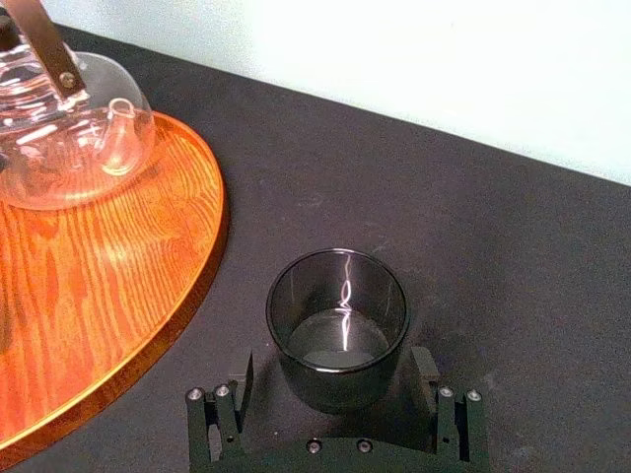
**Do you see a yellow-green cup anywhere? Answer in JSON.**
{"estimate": false}

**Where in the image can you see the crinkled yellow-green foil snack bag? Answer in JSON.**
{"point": null}

**Depth to the round orange-brown wooden tray located at (x=118, y=286), please. (in centimetres) Answer in JSON.**
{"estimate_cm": 25.9}

**How far is it from the spot at pixel (x=73, y=322) over to the spot at pixel (x=543, y=458)? (in centimetres) Answer in JSON.**
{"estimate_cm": 27.4}

